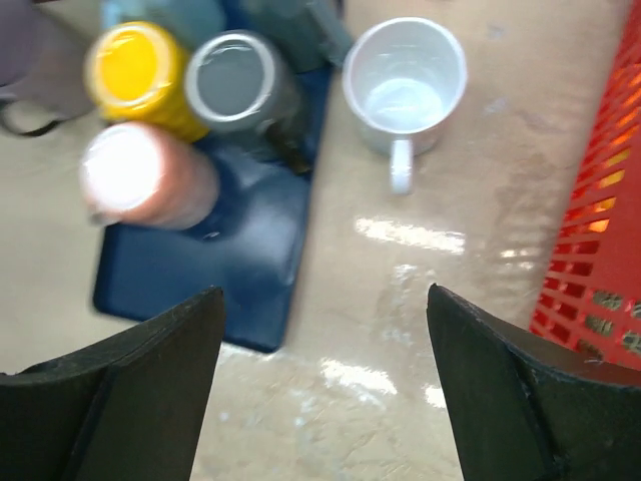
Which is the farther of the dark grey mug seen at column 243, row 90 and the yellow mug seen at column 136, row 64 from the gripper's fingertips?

the yellow mug

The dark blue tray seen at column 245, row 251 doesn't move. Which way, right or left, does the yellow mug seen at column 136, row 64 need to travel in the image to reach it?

right

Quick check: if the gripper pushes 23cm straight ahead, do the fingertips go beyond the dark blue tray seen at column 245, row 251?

yep

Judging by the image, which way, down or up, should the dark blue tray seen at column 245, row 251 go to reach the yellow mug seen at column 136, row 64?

up

